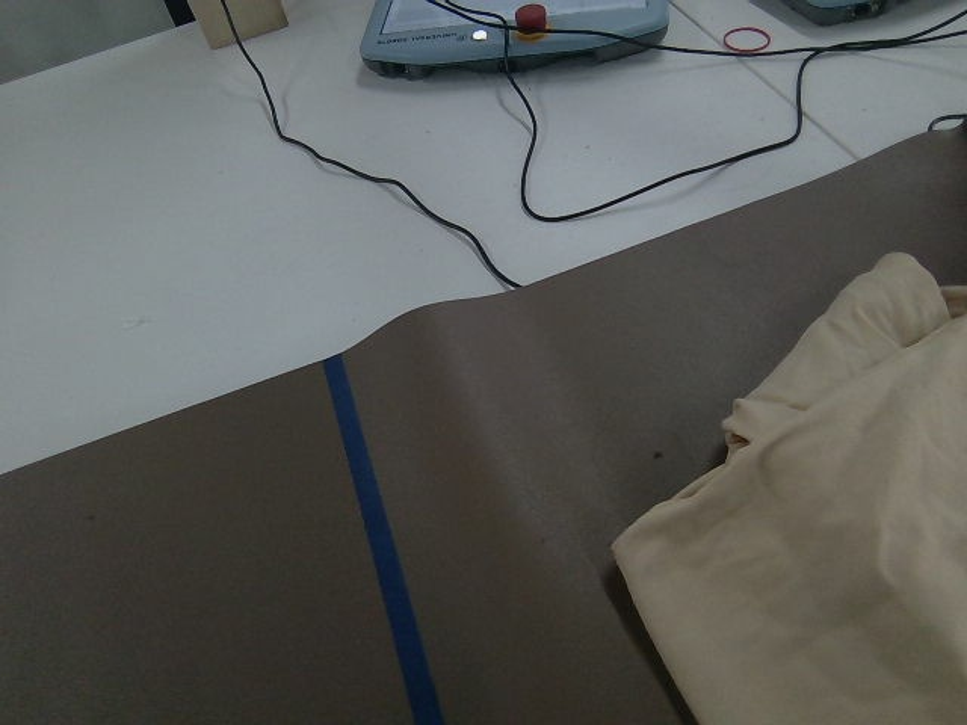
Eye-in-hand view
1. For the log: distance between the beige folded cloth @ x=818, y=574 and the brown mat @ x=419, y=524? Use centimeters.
15.2
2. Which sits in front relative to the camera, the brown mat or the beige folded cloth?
beige folded cloth
